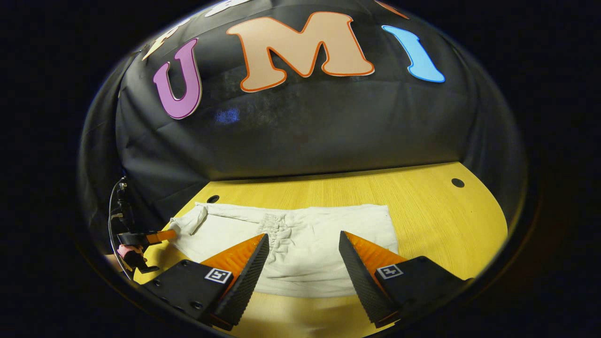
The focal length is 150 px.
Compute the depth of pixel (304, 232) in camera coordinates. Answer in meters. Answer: 0.299 m
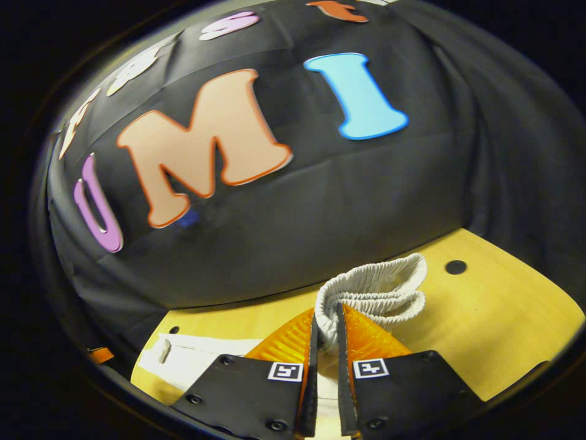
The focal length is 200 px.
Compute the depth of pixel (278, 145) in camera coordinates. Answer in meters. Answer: 0.386 m
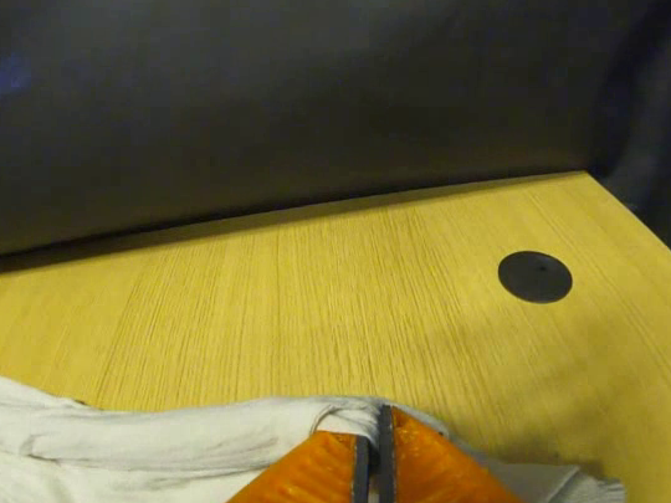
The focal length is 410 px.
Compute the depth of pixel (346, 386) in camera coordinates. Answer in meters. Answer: 0.229 m
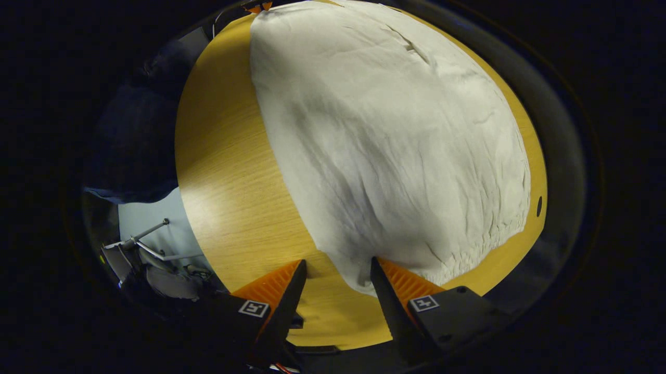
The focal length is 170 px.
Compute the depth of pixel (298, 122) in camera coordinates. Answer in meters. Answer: 0.126 m
